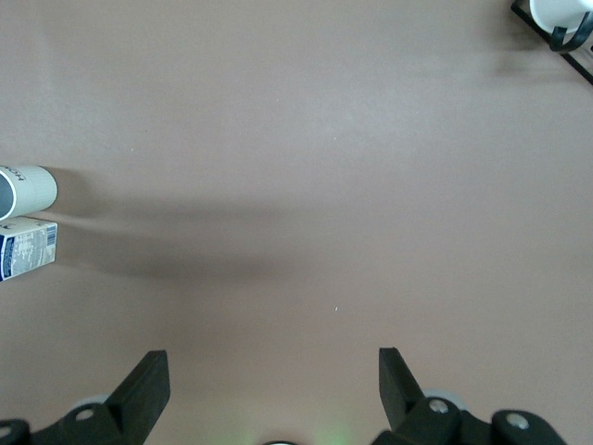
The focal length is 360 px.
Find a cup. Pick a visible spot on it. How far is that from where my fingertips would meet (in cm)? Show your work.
Where the fingertips would meet: pixel (275, 354), depth ≈ 16.4 cm
Cup: pixel (26, 188), depth ≈ 53.7 cm
Forward = object depth − fingertip depth = 53.7 − 16.4 = 37.3 cm
Right of the fingertips ≈ -40.1 cm
Down from the fingertips ≈ -11.3 cm
Straight-line distance = √(forward² + right² + down²) = √(37.3² + (-40.1)² + (-11.3)²) = 55.9 cm
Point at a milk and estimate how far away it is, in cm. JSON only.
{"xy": [26, 248], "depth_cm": 55.0}
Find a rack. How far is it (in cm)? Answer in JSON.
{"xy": [561, 28], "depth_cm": 48.3}
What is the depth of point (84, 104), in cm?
58.5
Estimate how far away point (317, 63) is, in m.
0.562
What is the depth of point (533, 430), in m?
0.091
